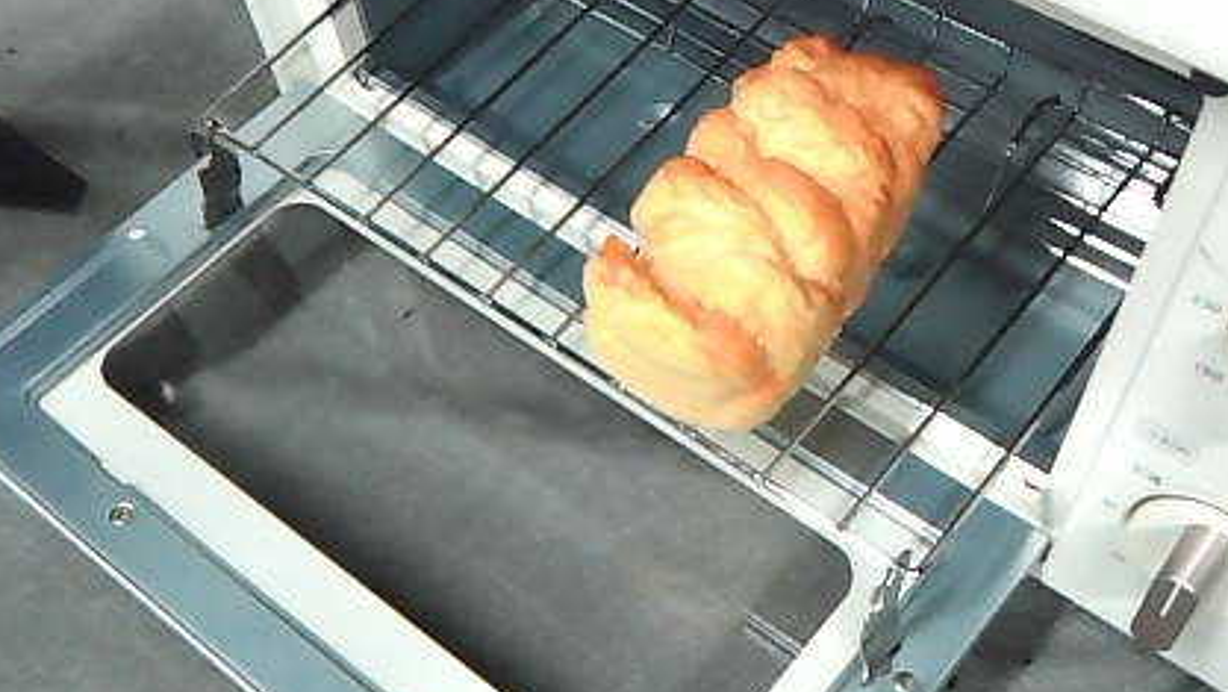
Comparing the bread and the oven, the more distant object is the bread.
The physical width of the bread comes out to 5.5 centimetres.
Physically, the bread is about 10.0 centimetres in length.
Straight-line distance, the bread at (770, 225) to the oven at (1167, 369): 9.5 centimetres.
